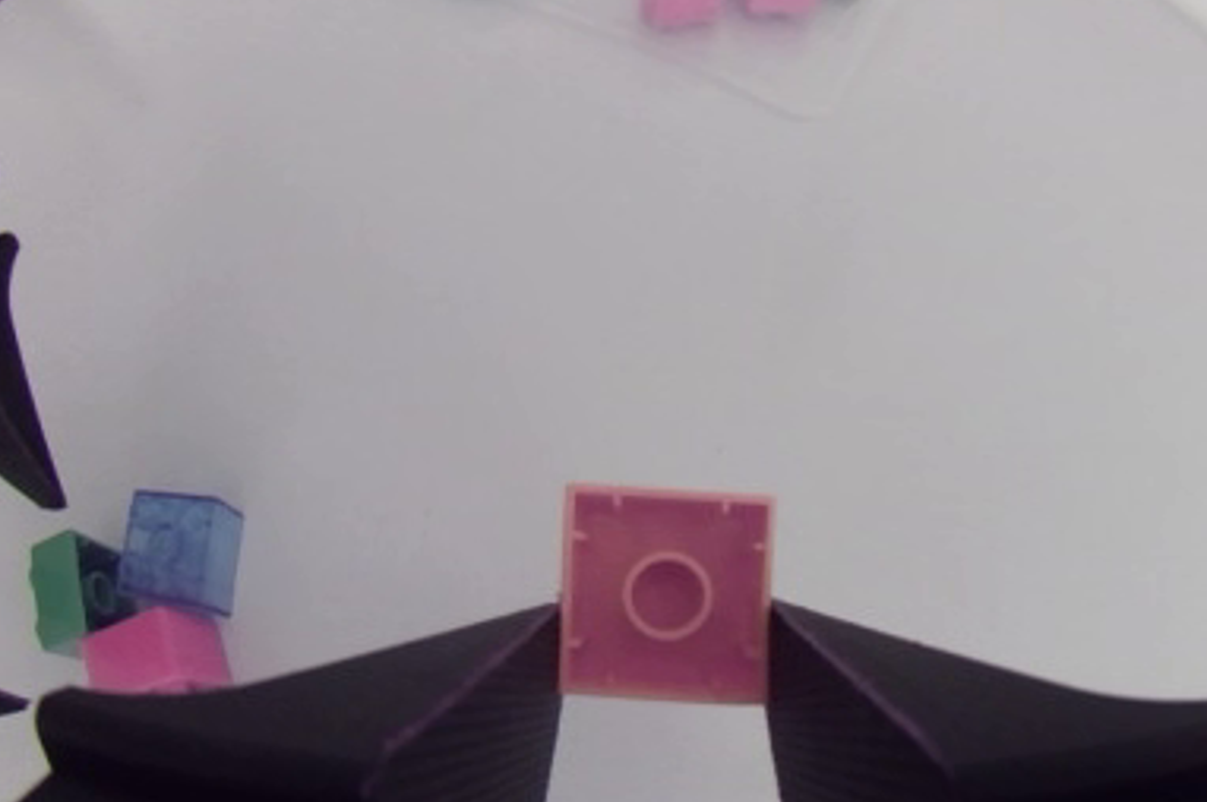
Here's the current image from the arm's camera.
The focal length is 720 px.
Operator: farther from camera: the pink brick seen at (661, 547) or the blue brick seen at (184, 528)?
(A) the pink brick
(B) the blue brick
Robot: B
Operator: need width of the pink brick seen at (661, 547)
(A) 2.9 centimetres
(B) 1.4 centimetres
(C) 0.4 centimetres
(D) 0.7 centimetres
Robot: A
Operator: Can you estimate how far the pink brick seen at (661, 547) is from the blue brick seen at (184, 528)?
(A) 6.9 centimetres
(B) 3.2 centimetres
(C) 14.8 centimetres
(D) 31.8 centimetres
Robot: C
